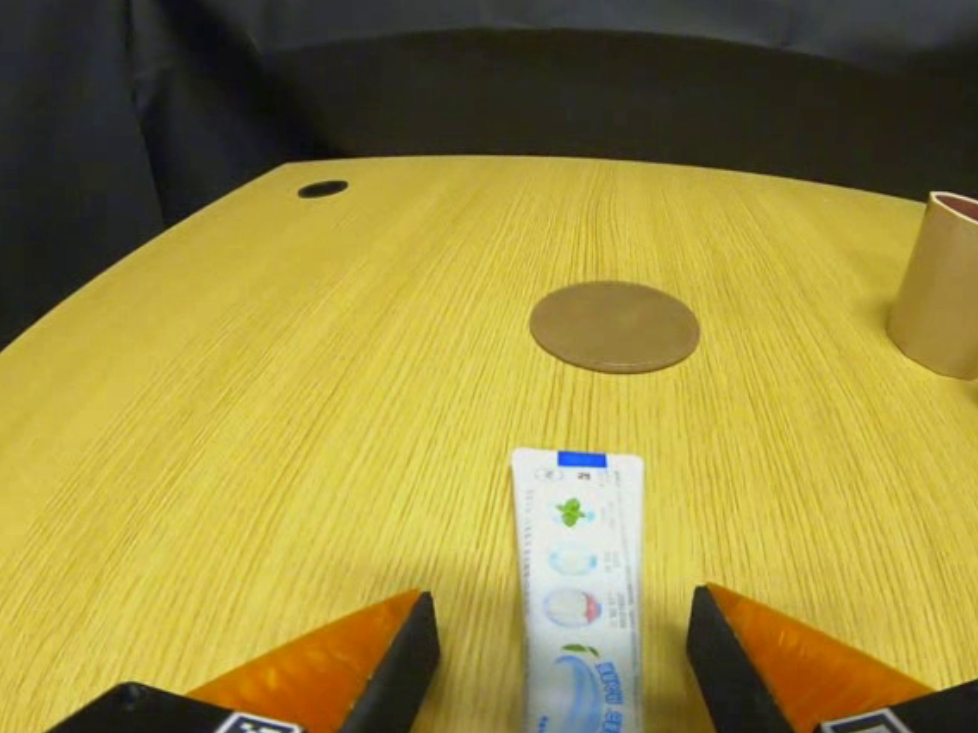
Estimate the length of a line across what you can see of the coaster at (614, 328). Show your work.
True size ≈ 9.4 cm
Edge pixels: (528, 327), (701, 327)
Apparent size = 701 − 528 = 173 px
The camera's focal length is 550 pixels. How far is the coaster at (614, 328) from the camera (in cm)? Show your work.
Depth = focal length × true size / apparent size = 550 × 9.4 / 173 = 29.9 cm
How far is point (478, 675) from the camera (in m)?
0.136
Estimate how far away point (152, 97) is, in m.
0.437
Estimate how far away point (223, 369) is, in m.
0.244
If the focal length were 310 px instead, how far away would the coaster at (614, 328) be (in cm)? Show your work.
Depth = focal length × true size / apparent size = 310 × 9.4 / 173 = 16.8 cm
